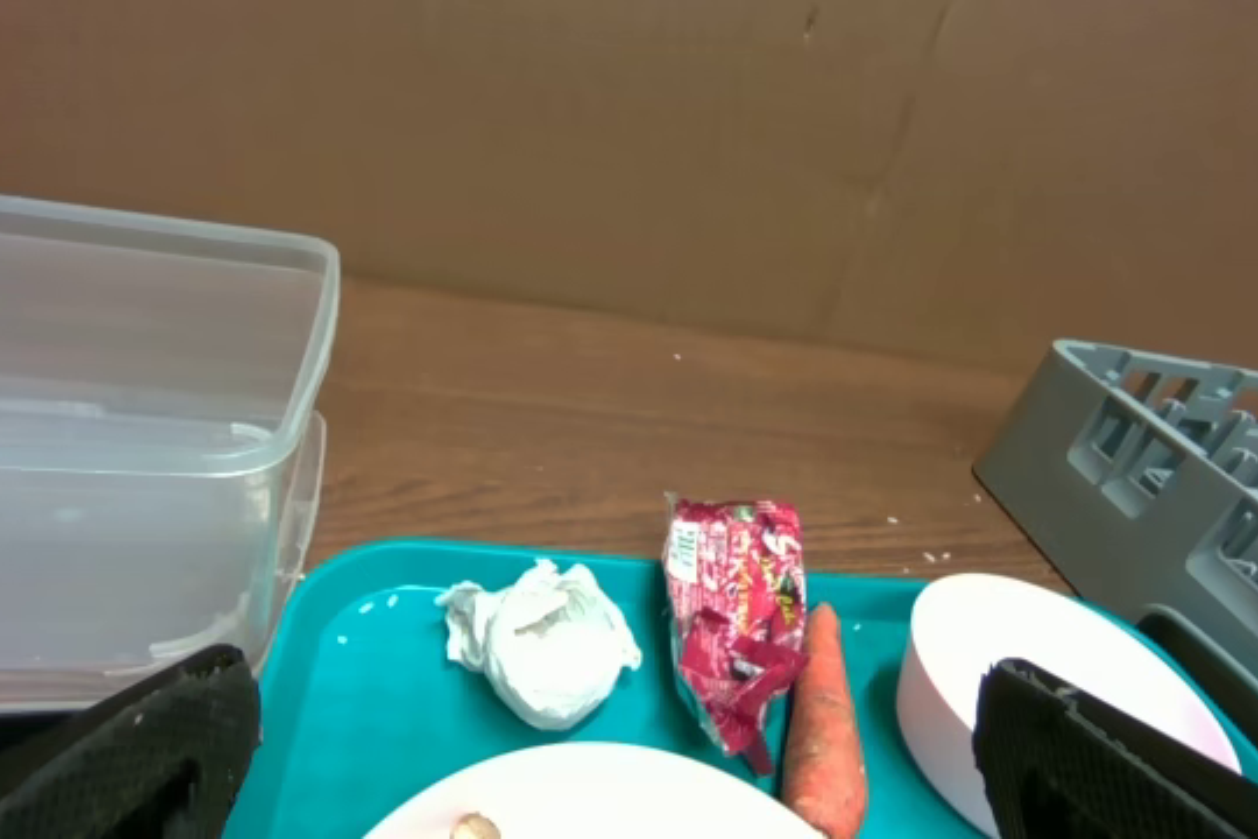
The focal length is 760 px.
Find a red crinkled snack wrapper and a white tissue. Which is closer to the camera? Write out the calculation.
Red crinkled snack wrapper: pixel (734, 551), depth ~ 34.6 cm
White tissue: pixel (536, 632), depth ~ 28.2 cm
Compare the depths: 28.2 < 34.6
Closer: white tissue
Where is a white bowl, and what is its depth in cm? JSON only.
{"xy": [986, 618], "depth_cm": 33.9}
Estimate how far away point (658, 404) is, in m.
0.523
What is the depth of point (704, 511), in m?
0.358
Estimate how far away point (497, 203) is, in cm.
58.2
